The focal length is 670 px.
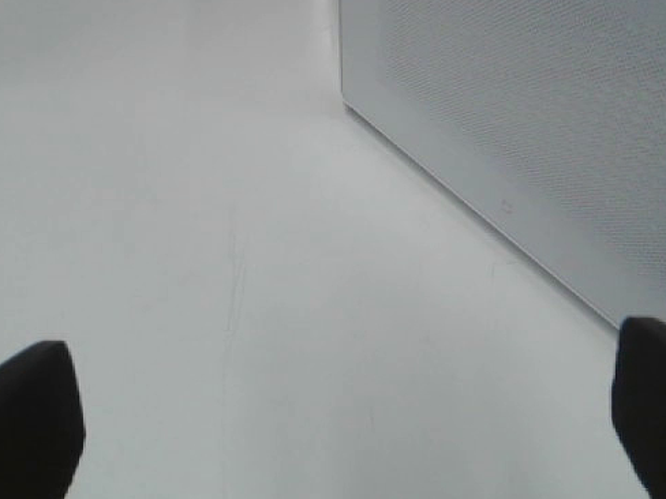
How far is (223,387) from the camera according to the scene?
395mm

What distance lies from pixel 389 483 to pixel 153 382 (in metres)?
0.147

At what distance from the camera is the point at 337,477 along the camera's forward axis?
359mm

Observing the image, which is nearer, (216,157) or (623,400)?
(623,400)

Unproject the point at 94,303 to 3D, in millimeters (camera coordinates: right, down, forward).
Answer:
(-151, 34, 437)

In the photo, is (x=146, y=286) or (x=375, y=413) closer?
(x=375, y=413)

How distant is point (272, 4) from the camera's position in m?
0.636

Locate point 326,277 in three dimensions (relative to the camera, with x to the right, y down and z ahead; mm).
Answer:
(-4, 18, 438)

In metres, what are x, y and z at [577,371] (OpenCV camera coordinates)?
(0.140, 0.069, 0.386)

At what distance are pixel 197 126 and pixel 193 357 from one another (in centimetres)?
20.9

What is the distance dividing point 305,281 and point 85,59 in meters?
0.322

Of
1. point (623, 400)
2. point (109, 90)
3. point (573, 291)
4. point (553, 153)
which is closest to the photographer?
point (623, 400)

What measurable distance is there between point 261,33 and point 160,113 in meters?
0.129

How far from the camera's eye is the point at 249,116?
0.540m

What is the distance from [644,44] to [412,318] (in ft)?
0.665

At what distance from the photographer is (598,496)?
0.345m

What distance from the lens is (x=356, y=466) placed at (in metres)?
0.362

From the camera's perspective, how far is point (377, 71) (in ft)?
1.541

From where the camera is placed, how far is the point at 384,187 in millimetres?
482

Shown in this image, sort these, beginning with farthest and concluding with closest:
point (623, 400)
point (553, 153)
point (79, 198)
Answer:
1. point (79, 198)
2. point (553, 153)
3. point (623, 400)

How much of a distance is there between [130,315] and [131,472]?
100 mm

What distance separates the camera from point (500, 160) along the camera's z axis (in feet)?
1.331

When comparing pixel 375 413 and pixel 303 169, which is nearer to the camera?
pixel 375 413
